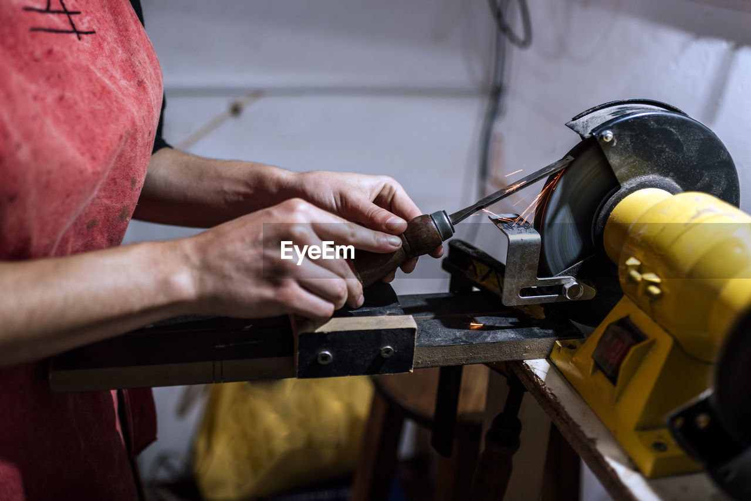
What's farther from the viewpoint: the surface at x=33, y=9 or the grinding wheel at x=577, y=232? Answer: The grinding wheel at x=577, y=232
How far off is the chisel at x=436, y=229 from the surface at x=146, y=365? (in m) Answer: ~0.252 metres
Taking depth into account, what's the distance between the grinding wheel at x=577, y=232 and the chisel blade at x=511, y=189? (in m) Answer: ~0.068 metres
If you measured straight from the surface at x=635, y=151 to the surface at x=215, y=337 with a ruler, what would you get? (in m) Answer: ~0.373 metres
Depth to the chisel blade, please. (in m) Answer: ~0.648 metres
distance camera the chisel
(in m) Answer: ~0.633 metres
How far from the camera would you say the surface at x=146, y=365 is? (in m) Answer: ~0.587 metres
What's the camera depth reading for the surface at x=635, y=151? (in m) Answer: ~0.629 metres
